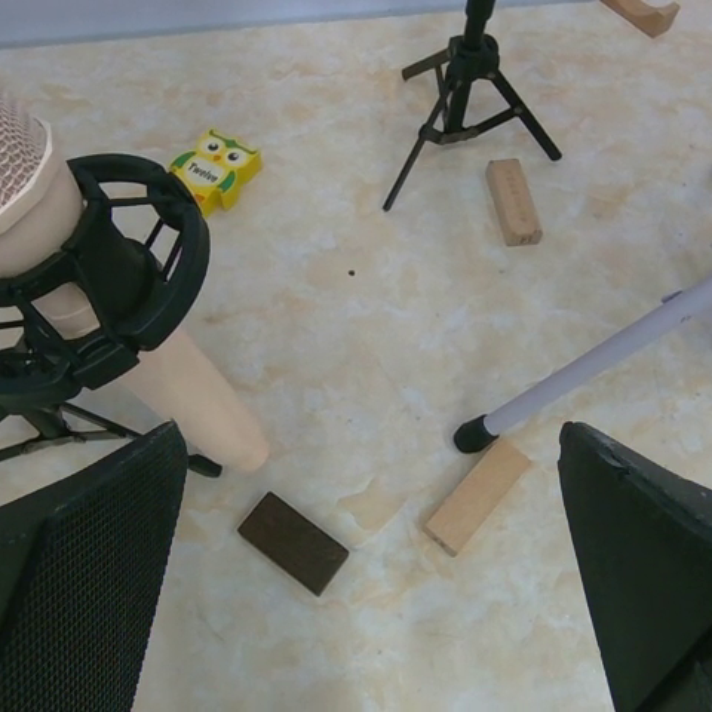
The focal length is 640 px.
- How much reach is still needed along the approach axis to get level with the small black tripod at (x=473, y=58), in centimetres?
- Estimated 36.8 centimetres.
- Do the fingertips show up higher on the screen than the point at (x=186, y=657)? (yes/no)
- Yes.
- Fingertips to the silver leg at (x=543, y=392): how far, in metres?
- 0.234 metres from the fingertips.
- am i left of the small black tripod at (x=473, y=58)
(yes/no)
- yes
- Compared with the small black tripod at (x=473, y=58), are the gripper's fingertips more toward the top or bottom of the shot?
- The gripper's fingertips are nearer the bottom of the shot than the small black tripod at (x=473, y=58).
